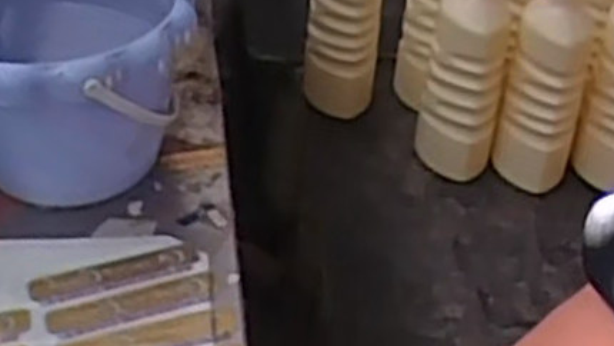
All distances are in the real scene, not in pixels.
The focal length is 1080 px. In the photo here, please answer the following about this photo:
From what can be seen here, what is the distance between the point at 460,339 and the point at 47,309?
0.445 meters

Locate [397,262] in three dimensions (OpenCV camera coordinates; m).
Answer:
(0.084, 0.083, 1.003)

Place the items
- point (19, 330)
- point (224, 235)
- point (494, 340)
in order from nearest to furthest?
point (19, 330), point (224, 235), point (494, 340)

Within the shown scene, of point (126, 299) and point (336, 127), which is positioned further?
point (336, 127)

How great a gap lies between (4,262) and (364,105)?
64.6 cm

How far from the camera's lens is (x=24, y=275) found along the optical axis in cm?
59.4

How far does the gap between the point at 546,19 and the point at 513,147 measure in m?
0.134

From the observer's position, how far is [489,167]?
1.101 m

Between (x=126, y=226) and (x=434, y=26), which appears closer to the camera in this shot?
(x=126, y=226)

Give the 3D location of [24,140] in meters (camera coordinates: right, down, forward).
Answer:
(-0.154, -0.018, 0.589)

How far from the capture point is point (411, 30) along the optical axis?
116.3 centimetres

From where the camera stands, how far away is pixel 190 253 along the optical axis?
0.610 meters

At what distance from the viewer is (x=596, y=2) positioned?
111.1cm

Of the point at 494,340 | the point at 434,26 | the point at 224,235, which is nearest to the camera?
the point at 224,235

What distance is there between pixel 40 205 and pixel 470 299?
17.71 inches

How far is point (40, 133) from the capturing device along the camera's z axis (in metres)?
0.581

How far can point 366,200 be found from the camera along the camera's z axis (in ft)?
3.544

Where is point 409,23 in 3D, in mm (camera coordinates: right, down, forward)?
(110, -161, 1162)

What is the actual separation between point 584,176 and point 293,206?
390 mm

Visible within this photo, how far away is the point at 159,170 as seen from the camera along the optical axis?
66.9 cm

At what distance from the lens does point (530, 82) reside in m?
1.028

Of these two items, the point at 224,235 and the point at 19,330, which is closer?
the point at 19,330

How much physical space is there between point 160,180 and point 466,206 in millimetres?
480
